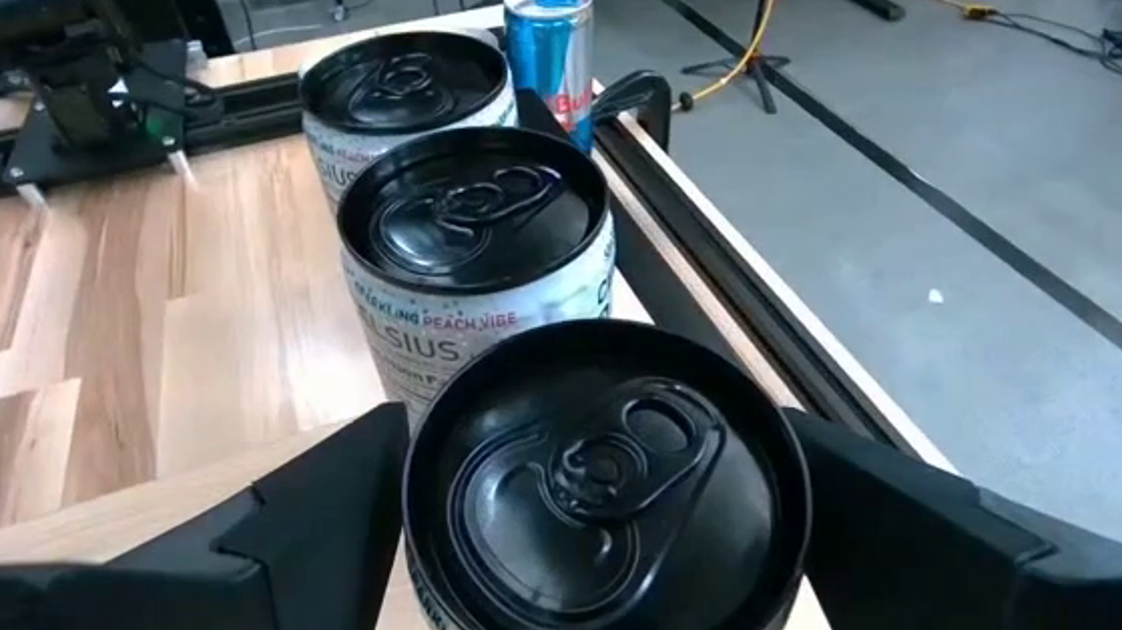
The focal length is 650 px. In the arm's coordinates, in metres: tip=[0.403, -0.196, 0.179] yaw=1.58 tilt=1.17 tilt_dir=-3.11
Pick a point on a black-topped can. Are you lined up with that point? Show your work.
Black-topped can: pixel (474, 211)
Where the gripper would land if it went straight down: (605, 430)
Error right in the picture ≈ -0.025 m
Error up in the picture ≈ 0.046 m
Picture right, in the arm's axes = (cos(yaw), sin(yaw)) = (cos(1.58), sin(1.58)) = (-0.009, 1.000)
Picture up, in the arm's axes = (-sin(yaw), cos(yaw)) = (-1.000, -0.009)
Move = error right × picture right + error up × picture up = -0.025 × (-0.009, 1.000) + 0.046 × (-1.000, -0.009) = (-0.046, -0.025) m
New position = tip + move = (0.403, -0.196) + (-0.046, -0.025) = (0.357, -0.221) m
Length of the move = √((-0.046)² + (-0.025)²) = 0.052 m
Lined up (within 0.02 m)? 0.052 ≥ 0.02, so no
